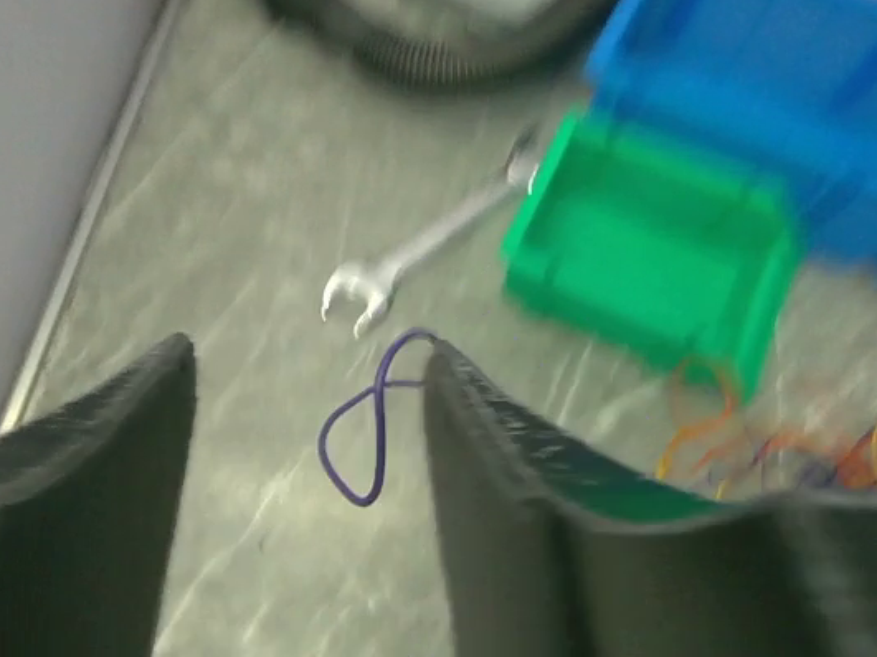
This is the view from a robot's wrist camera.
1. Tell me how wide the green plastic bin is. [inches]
7 inches.
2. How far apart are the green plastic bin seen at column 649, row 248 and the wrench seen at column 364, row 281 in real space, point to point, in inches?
8 inches.
